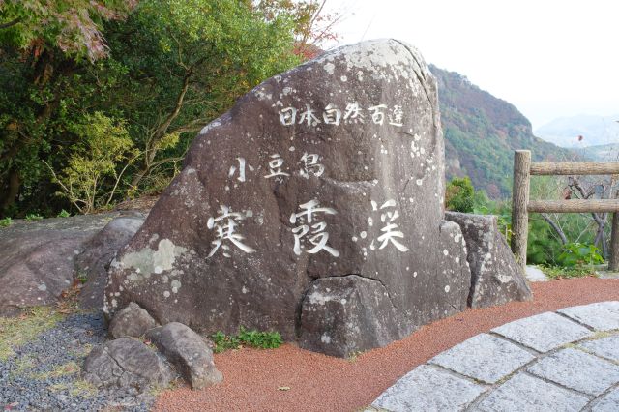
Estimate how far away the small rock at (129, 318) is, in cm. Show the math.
Endpoints: (112, 337), (146, 310)
Actual size ~ 33.1 cm
Size in the image = sqrt((146 - 112)**2 + (337 - 310)**2) = 43 px
Focal length ~ 540 px
Depth = focal length * actual size / size in the image = 540 * 33.1 / 43 = 415.7 cm
